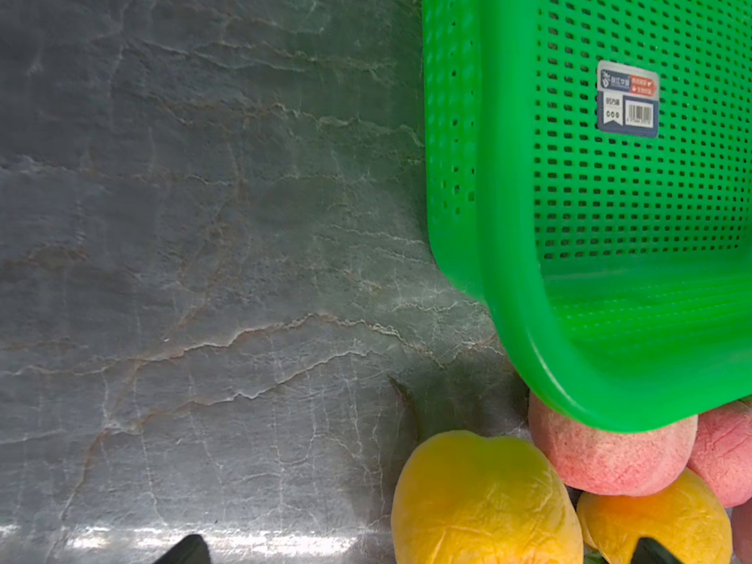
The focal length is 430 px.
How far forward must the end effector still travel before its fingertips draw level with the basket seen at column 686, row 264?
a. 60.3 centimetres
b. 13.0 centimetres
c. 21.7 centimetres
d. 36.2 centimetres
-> c.
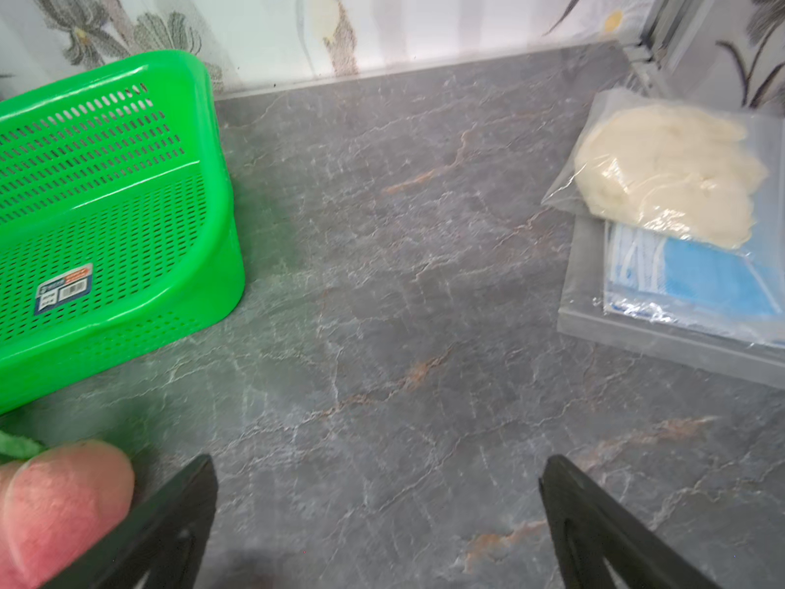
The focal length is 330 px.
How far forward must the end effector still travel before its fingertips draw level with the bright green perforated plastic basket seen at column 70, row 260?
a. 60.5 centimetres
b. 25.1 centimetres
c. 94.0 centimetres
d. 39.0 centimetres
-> b.
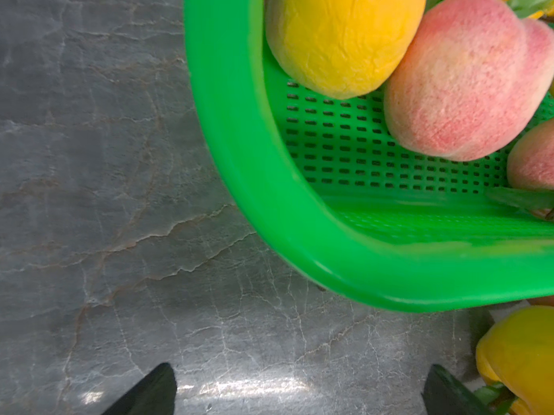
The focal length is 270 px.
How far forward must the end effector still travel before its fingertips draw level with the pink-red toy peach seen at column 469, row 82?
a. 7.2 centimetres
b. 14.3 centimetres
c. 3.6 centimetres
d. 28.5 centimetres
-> a.
